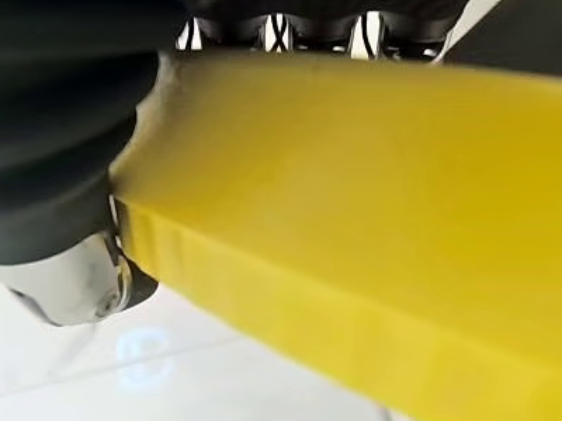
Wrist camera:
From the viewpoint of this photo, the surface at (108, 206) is 9 centimeters away.
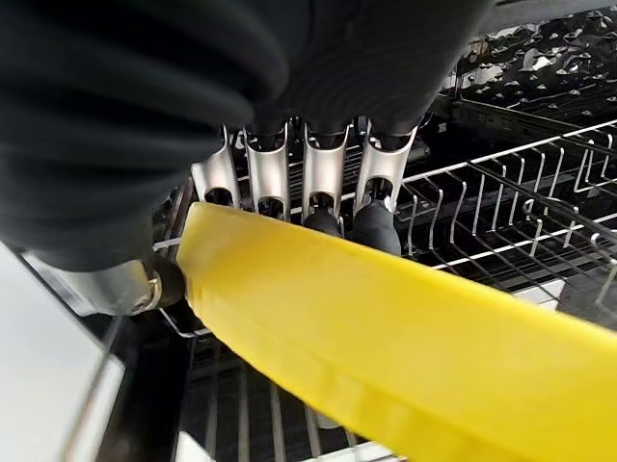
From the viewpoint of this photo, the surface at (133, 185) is 6 centimeters away.
